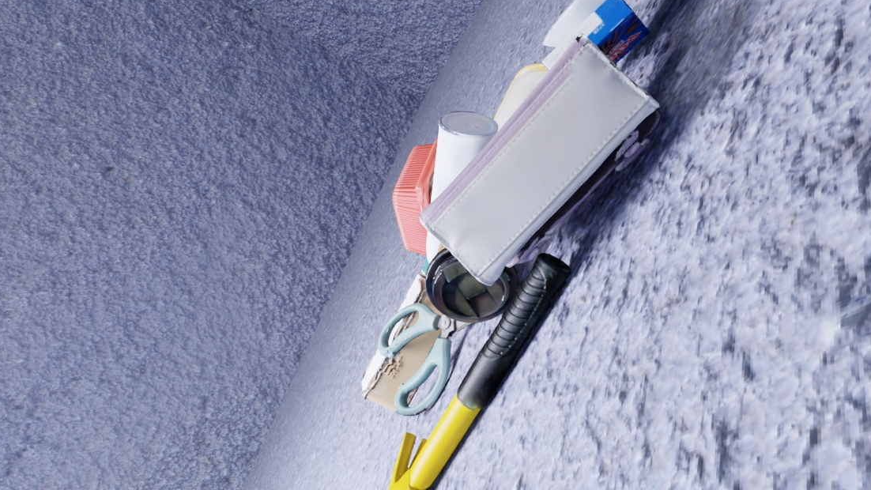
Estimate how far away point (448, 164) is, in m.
0.821
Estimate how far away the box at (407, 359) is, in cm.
94.2
